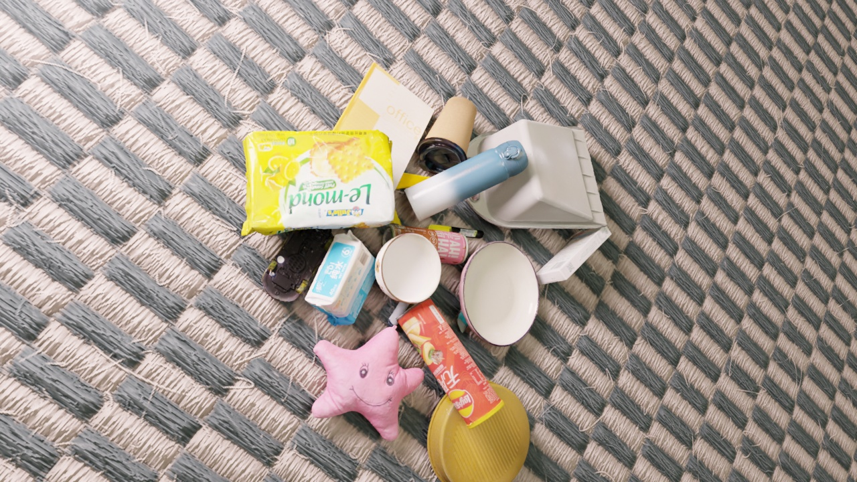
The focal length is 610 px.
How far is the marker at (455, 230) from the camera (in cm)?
114.1
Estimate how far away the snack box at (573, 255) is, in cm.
121.0
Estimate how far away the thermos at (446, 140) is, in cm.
113.1
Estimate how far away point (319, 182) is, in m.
0.928
